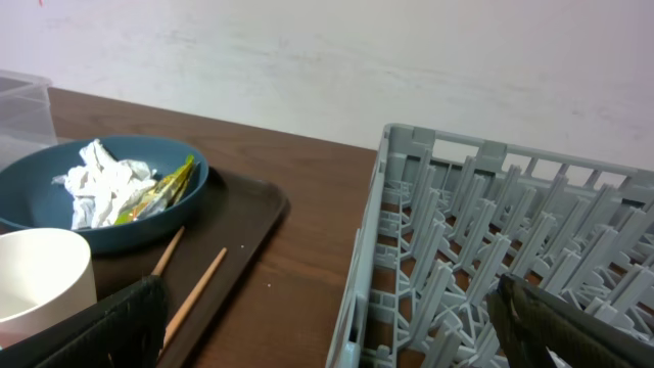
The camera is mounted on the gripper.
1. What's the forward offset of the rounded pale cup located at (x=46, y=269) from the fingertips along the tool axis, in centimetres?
It's 10.2 cm.
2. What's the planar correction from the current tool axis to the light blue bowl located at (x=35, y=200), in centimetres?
The sideways and vertical offset from the gripper's axis to the light blue bowl located at (x=35, y=200) is 31.1 cm to the left and 9.3 cm down.
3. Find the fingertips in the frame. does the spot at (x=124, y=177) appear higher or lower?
The spot at (x=124, y=177) is higher in the frame.
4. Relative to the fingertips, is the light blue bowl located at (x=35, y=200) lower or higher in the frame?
In the frame, the light blue bowl located at (x=35, y=200) appears higher than the fingertips.
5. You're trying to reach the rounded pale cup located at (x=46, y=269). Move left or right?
The answer is left.
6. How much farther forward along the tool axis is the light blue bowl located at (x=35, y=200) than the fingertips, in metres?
Roughly 0.238 m ahead of the tips.
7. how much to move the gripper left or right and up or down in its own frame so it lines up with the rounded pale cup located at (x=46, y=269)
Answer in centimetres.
It's 18.5 cm to the left and 7.2 cm down in the gripper's frame.
